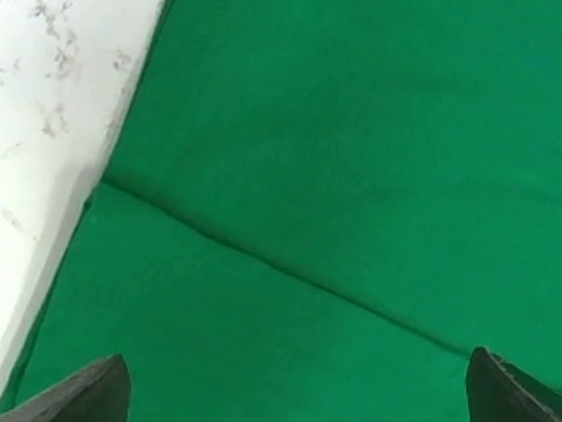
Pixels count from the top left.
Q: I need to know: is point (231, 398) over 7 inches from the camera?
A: Yes
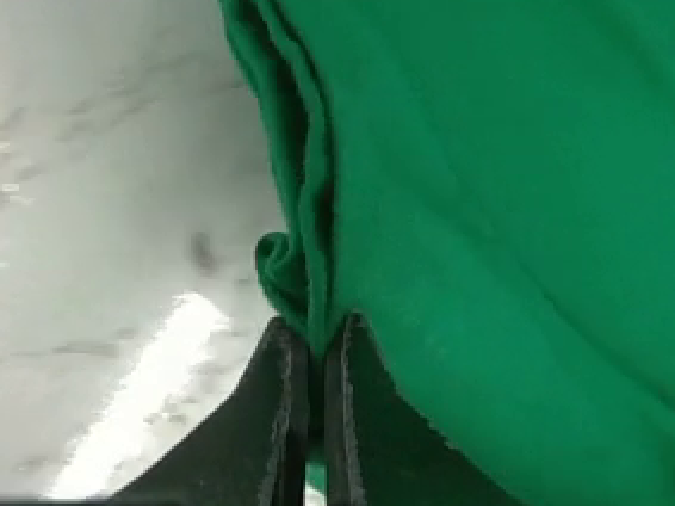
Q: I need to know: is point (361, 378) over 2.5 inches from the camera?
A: Yes
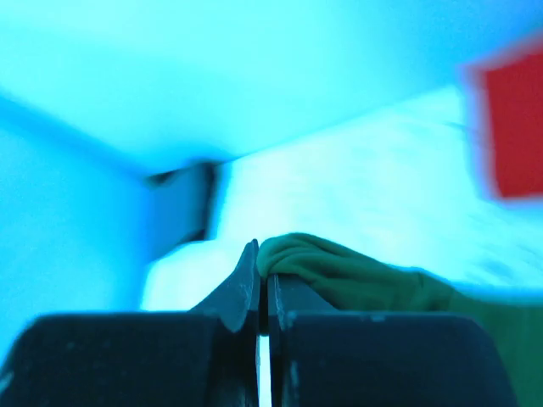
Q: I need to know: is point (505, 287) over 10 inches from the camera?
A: Yes
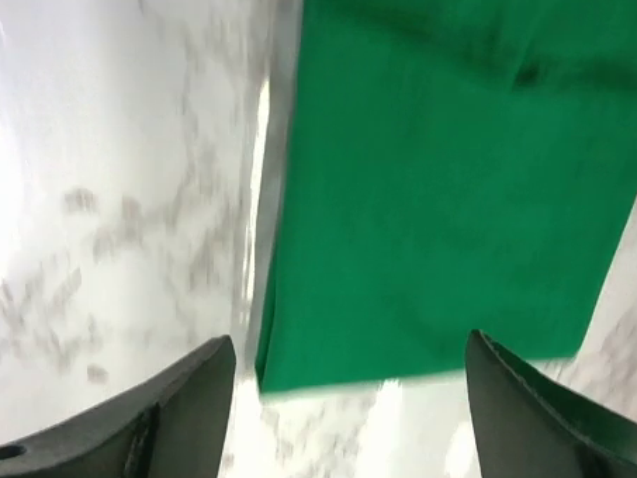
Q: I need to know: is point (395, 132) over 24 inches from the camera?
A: No
